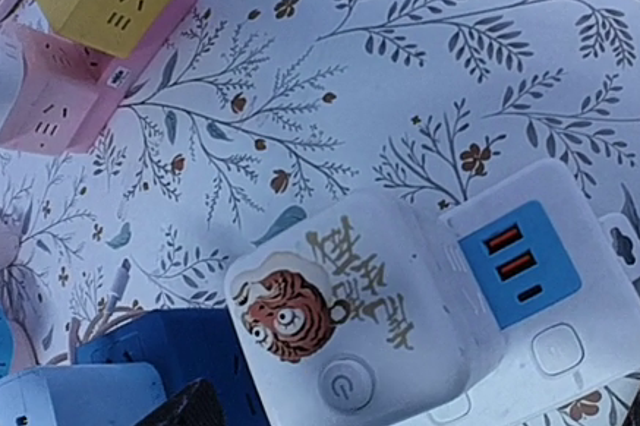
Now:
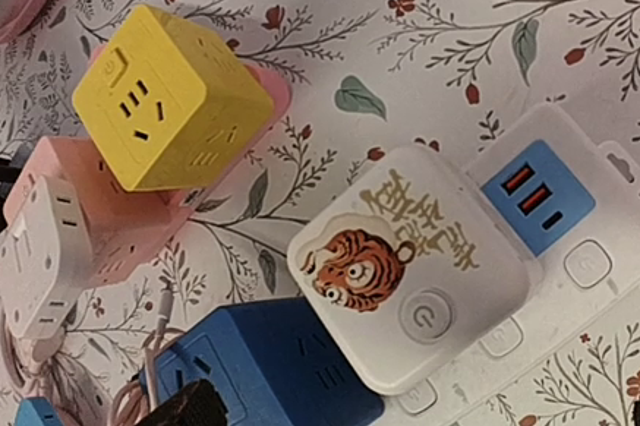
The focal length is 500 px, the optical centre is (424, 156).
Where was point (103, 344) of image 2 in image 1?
[46, 241]
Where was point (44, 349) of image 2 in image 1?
[0, 259]
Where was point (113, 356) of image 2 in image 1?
[53, 248]
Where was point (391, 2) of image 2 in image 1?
out of view
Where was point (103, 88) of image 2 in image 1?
out of view
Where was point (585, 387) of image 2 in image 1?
[420, 167]
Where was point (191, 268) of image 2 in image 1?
[116, 145]
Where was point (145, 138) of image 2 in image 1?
out of view
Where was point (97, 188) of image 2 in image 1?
[40, 53]
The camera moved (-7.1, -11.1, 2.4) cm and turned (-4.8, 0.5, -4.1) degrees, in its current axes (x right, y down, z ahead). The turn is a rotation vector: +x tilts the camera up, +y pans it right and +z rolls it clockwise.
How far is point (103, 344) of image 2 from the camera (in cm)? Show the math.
In image 1: (46, 241)
Lens distortion: too large to triangulate
Estimated depth ≈ 27.9 cm
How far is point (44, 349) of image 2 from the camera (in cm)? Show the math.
In image 1: (0, 259)
Lens distortion: too large to triangulate
Estimated depth ≈ 27.3 cm
